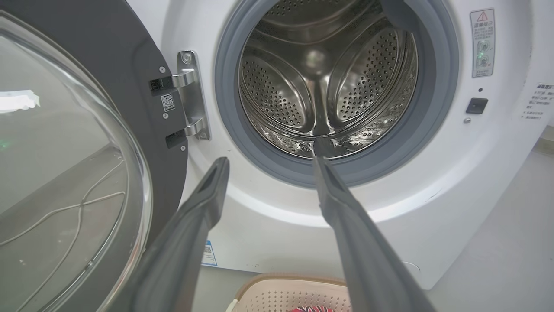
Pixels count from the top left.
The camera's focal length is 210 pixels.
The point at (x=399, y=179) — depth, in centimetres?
Around 36.8 centimetres.
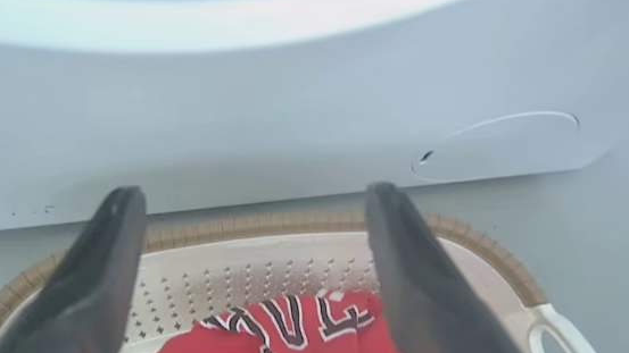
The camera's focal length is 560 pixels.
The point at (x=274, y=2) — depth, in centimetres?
Around 24.9 centimetres.
